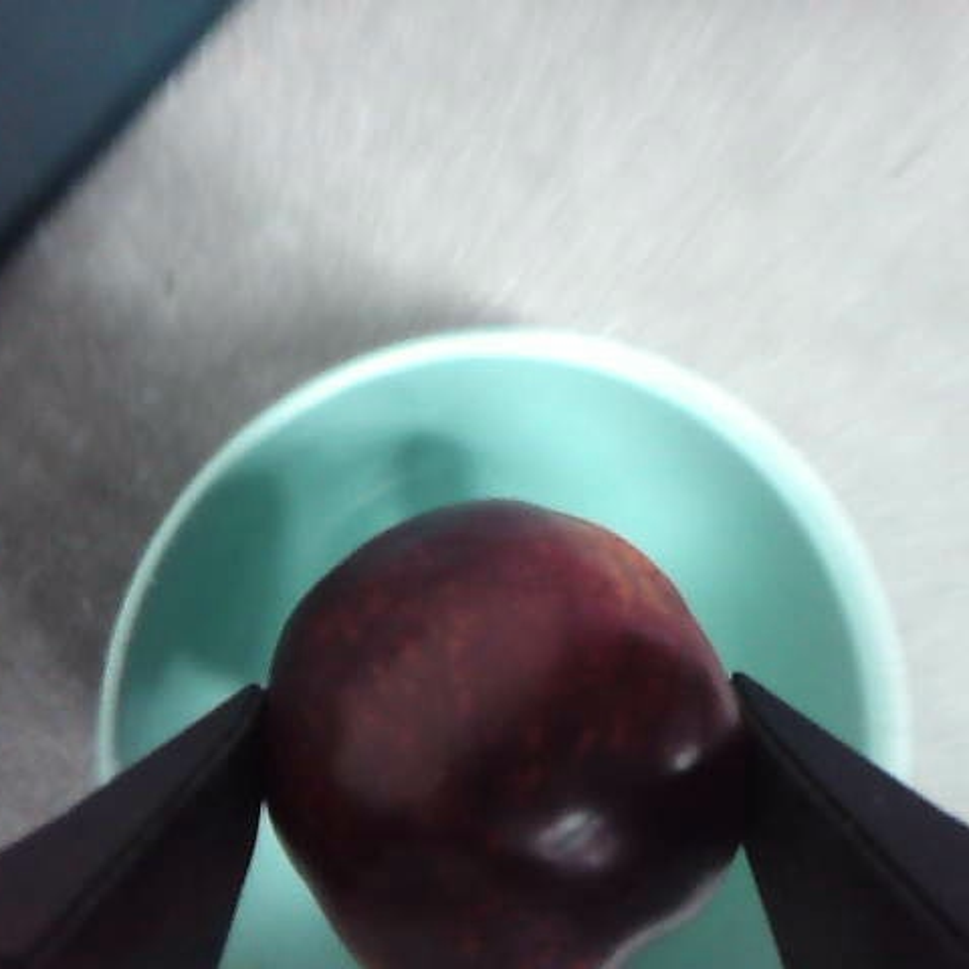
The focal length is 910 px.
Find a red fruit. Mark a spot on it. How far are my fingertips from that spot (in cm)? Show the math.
Where the fingertips would meet: pixel (509, 705), depth ≈ 12.3 cm
Red fruit: pixel (507, 731), depth ≈ 9.6 cm
Forward = object depth - fingertip depth = 9.6 - 12.3 = -2.7 cm
Right of the fingertips ≈ 0.0 cm
Down from the fingertips ≈ -0.4 cm
Straight-line distance = sqrt(forward^2 + right^2 + down^2) = sqrt((-2.7)^2 + 0.0^2 + (-0.4)^2) = 2.7 cm
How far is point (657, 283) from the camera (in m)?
0.214
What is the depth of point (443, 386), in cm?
16.4
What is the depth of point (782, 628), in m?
0.165
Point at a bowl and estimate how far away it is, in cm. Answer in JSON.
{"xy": [592, 428], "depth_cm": 17.4}
